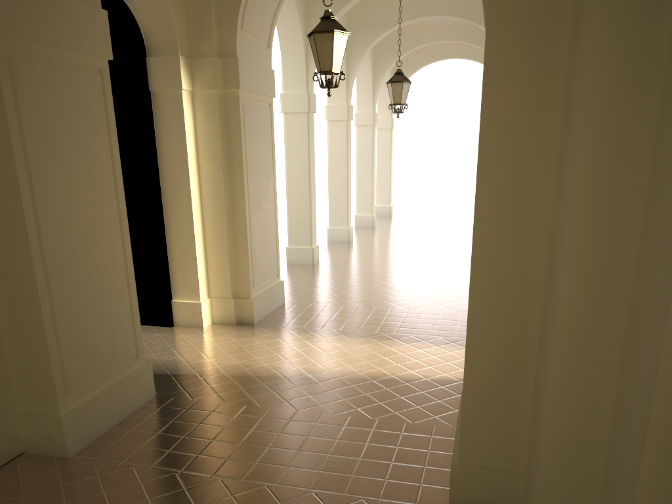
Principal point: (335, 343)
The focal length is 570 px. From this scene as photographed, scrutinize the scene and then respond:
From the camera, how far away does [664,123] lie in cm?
231

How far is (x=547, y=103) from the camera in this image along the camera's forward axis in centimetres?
351

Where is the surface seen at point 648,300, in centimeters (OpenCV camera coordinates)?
(128, -18, 236)

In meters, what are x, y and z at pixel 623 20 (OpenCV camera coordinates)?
(1.23, -1.39, 2.47)

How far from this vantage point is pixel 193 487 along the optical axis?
4.89m

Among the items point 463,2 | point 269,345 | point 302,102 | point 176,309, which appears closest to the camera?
point 269,345

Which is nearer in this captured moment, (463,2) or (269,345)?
(269,345)

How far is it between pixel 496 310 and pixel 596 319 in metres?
1.13

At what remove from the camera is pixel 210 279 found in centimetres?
940

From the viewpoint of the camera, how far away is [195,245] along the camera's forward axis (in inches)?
352

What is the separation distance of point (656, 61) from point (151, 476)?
15.2 feet

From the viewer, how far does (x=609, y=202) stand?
270 cm

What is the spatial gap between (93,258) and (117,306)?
2.03 ft

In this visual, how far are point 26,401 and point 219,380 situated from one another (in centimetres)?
231

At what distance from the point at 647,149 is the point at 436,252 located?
13.5 m

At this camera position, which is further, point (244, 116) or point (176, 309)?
point (176, 309)

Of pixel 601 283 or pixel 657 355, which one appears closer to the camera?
pixel 657 355

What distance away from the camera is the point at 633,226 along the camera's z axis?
2.70 metres

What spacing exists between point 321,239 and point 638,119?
16.2m

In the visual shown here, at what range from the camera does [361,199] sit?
21271mm

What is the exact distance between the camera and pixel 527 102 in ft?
11.6

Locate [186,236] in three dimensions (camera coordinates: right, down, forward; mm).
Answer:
(-2322, -1666, 8937)

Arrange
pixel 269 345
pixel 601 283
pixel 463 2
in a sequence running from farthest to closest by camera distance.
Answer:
pixel 463 2
pixel 269 345
pixel 601 283
